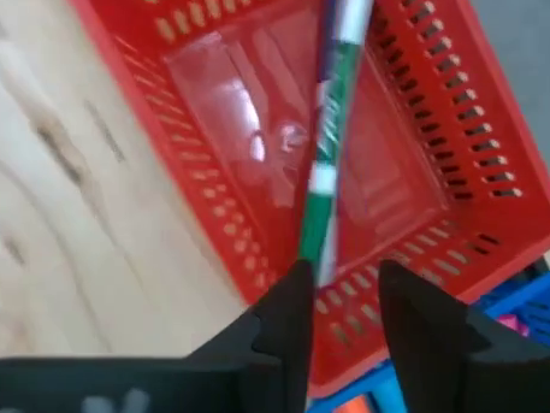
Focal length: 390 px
Query: Assess if the point at (249, 161) is at a larger distance from the camera than the point at (343, 382).
Result: yes
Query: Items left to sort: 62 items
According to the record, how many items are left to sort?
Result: There are 62 items left to sort.
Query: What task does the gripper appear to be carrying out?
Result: The gripper appears to be picking up an item from, or placing it into, a basket.
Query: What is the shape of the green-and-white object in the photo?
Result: The green-and-white object is long, straight and slender.
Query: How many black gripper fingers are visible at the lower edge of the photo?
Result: Two black gripper fingers are visible.
Query: what is distance of the green-and-white marker at (329, 143) to the camera
Result: 15.8 cm
Query: Camera distance of the red bin at (404, 167)?
Result: 18.4 cm
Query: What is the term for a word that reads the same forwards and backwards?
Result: A palindrome
